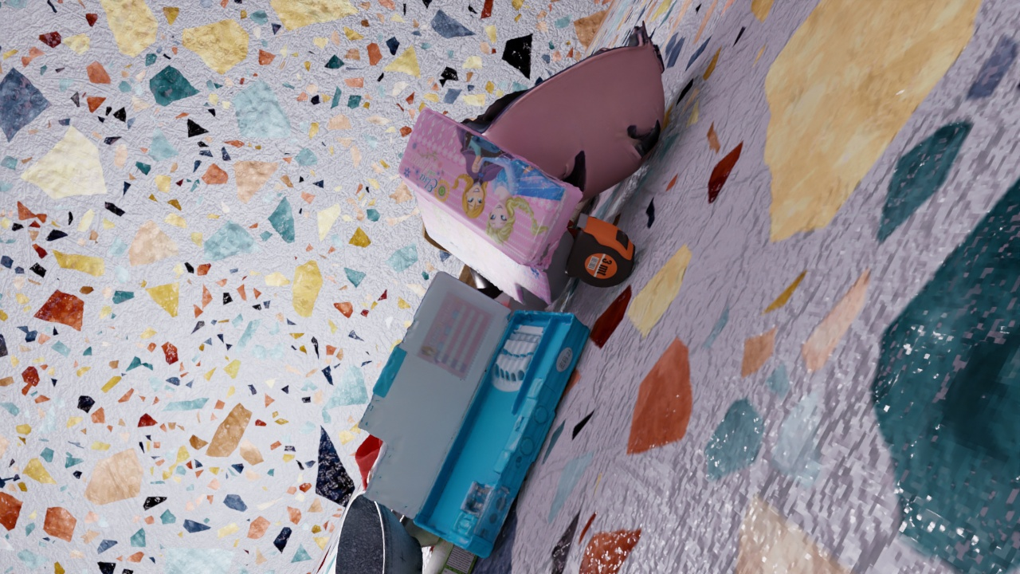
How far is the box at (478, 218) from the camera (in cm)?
72.7
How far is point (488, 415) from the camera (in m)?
0.642
